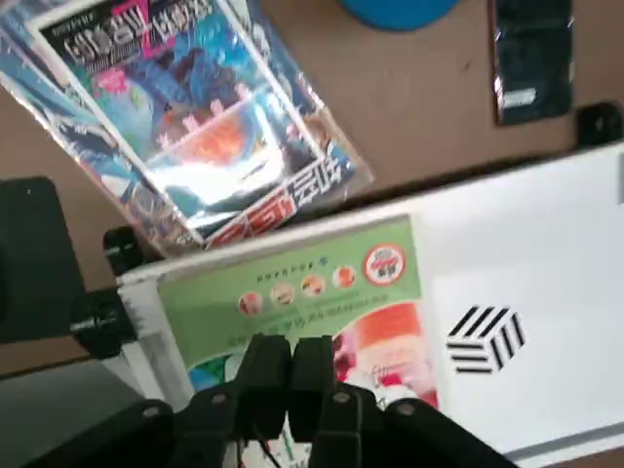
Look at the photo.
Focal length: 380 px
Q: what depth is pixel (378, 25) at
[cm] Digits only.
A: 33
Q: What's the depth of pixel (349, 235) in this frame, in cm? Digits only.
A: 25
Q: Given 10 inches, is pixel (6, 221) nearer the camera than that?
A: No
